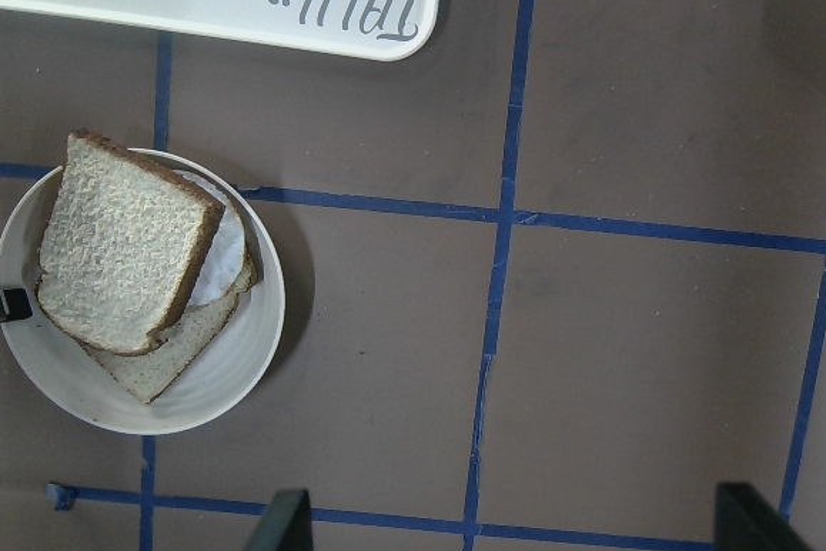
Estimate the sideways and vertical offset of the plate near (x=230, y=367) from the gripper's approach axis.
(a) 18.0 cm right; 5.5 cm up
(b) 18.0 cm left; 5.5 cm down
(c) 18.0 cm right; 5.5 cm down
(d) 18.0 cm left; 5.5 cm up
(b)
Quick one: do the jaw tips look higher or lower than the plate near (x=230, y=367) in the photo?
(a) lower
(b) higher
(a)
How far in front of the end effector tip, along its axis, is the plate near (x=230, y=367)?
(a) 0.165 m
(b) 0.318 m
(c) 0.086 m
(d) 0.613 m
(b)
